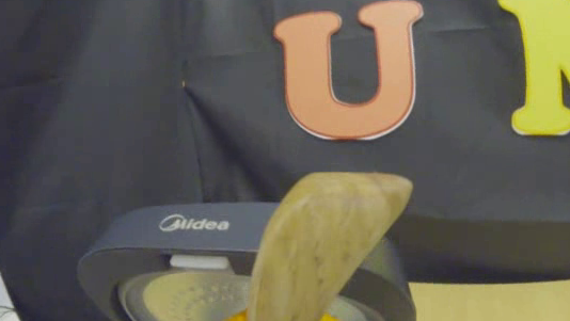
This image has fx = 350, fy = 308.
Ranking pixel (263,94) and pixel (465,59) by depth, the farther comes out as pixel (263,94).
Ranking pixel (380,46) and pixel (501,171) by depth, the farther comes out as pixel (380,46).
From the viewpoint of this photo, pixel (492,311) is 520 millimetres away.
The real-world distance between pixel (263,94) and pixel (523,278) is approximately 769 millimetres.
